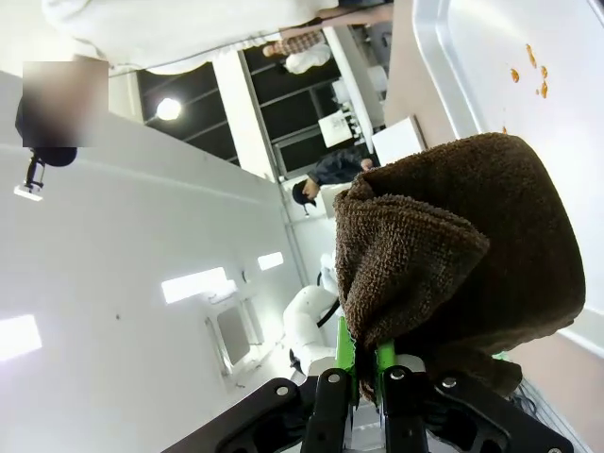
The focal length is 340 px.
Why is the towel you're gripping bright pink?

The towel in your gripper isn't pink; it's dark brown.

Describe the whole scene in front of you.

Your gripper, with bright green on its fingers, is holding a brown cloth near a white tray that has a few small orange-brown bits on it. Behind it is a bright room with white walls, lights and dark window-like panels, and the view is tilted. A few people are in the background, and one person's face is blurred out.

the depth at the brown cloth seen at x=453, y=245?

10.2 centimetres.

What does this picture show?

A robot gripper holds a brown cloth beside a white tray with small orange-brown bits on it, in a bright white room with people in the background.

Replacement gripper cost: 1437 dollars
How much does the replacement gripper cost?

The replacement gripper costs 1437 dollars.

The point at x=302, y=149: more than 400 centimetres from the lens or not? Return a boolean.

True

